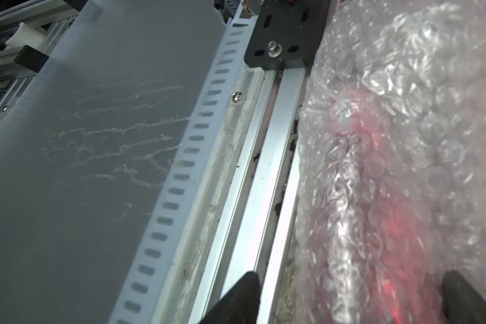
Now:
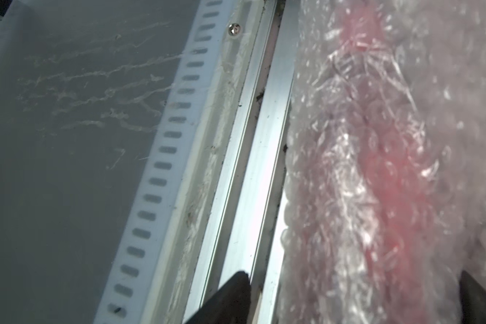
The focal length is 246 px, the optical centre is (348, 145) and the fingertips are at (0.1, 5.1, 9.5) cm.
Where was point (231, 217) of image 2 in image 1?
[223, 274]
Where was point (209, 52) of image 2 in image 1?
[214, 115]
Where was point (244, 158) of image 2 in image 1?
[238, 217]
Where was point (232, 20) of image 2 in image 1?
[236, 88]
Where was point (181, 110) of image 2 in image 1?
[186, 168]
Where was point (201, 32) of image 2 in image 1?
[208, 97]
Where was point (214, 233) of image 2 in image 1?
[207, 290]
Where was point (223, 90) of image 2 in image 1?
[224, 152]
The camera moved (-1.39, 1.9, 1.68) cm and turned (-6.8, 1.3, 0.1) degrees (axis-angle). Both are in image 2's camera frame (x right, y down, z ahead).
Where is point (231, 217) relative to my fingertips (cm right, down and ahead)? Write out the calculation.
Match in image 1: (223, 274)
Lens distortion: small, but non-square pixels can throw off triangulation
Depth by eye ~ 15.2 cm
Right of the camera ~ -7.2 cm
Down from the camera ~ 4.2 cm
From the fingertips = (right, down, depth) - fingertips = (-7.2, 4.2, 15.2) - (0.1, 5.1, 9.5) = (-7.3, -0.9, 5.7) cm
Between the fingers? no
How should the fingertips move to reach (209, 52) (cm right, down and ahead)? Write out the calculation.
Match in image 1: (214, 115)
Lens distortion: small, but non-square pixels can throw off triangulation
Depth by eye ~ 19.5 cm
Right of the camera ~ -11.0 cm
Down from the camera ~ -6.9 cm
From the fingertips = (right, down, depth) - fingertips = (-11.0, -6.9, 19.5) - (0.1, 5.1, 9.5) = (-11.1, -12.0, 10.0) cm
Between the fingers? no
